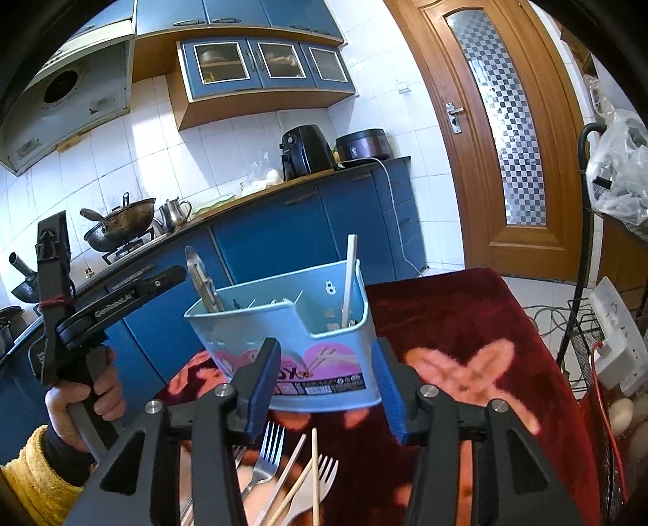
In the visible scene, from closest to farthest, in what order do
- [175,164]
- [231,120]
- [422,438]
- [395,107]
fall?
[422,438], [175,164], [231,120], [395,107]

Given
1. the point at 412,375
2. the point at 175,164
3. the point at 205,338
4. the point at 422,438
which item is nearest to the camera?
the point at 422,438

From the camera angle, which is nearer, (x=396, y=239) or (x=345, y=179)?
(x=345, y=179)

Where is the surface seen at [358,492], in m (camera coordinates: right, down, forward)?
(0.027, 0.169, 0.143)

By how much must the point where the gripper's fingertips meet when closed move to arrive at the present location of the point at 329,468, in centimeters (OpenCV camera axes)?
(0.3, 12.7, 4.1)

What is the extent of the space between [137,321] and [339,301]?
665 millimetres

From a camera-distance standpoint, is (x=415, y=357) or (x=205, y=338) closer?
(x=205, y=338)

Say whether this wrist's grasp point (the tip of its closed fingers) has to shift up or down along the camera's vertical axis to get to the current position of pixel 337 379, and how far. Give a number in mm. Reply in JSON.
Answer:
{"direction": "down", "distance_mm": 58}

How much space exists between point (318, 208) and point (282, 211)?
0.556ft

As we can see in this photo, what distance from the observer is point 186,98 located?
732 millimetres

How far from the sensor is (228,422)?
0.067 m

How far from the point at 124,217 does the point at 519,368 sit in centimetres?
102.0

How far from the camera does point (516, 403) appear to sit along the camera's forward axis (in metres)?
0.161

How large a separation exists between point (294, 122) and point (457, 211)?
1181mm

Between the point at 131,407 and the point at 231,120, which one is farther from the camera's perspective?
the point at 231,120

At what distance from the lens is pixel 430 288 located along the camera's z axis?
40.4cm

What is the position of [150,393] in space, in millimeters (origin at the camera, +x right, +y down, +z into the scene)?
(-570, 370, 602)

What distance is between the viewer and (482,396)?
7.46 inches

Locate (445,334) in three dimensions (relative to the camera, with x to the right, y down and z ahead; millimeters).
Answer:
(157, 70, 292)

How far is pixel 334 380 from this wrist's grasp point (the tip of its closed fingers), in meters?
0.113

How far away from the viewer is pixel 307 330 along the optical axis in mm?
202

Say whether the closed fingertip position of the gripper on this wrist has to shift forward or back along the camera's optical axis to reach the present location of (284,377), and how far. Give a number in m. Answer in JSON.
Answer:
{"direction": "forward", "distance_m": 0.104}

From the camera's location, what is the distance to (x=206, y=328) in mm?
234

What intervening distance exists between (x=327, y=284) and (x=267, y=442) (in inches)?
6.81

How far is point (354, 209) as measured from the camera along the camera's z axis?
111.7 centimetres

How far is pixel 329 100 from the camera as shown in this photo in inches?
54.22

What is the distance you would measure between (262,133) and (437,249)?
4.423ft
